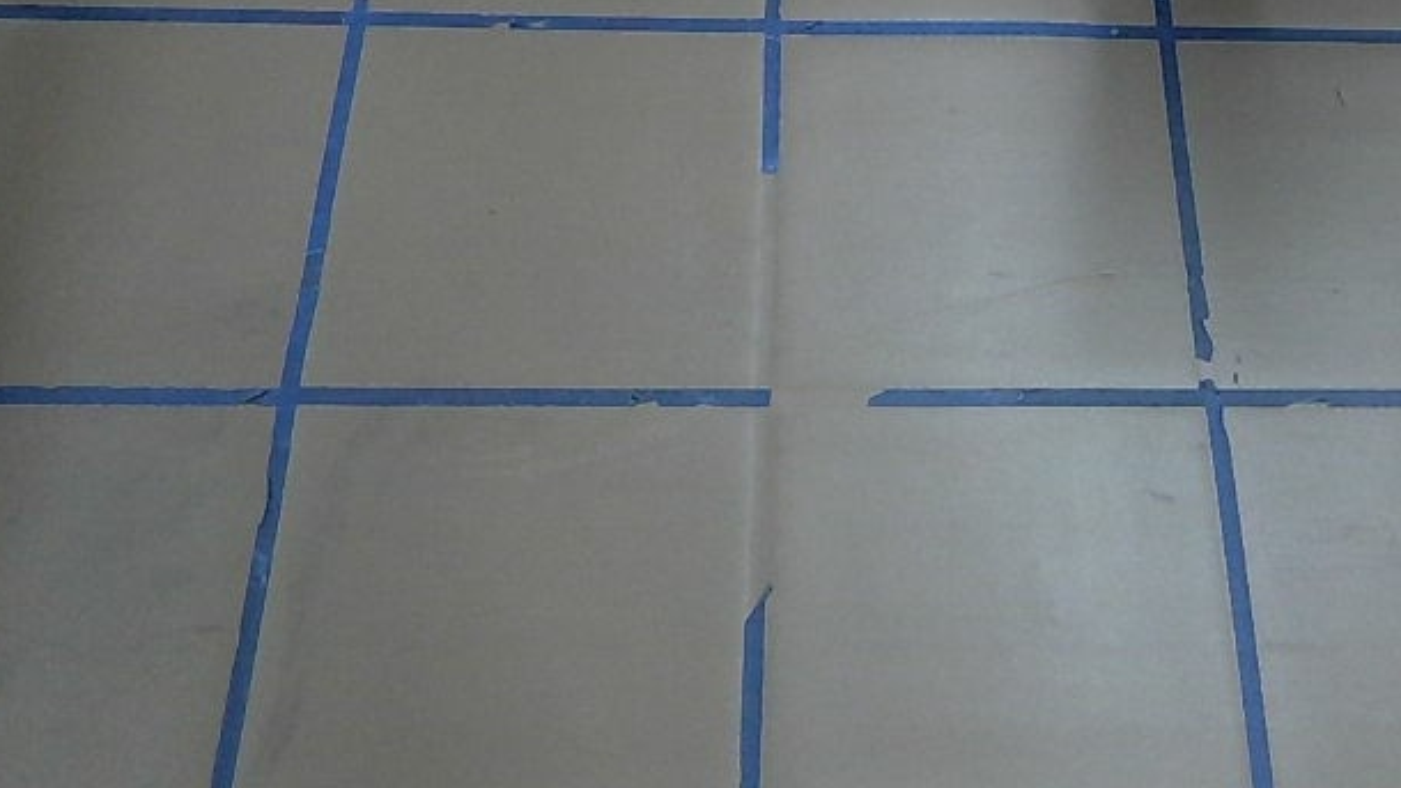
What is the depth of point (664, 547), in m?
0.809
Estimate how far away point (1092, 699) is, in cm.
77.9
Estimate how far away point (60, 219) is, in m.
0.885
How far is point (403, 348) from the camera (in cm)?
85.8
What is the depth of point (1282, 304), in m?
0.896
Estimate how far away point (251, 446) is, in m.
0.827
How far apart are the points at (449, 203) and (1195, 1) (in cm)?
46.4
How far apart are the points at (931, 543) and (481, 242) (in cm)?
30.0
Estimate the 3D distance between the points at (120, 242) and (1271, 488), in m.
0.634
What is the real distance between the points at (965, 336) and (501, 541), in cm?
26.3
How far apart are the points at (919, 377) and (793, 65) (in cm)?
20.9
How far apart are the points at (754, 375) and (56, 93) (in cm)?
44.3
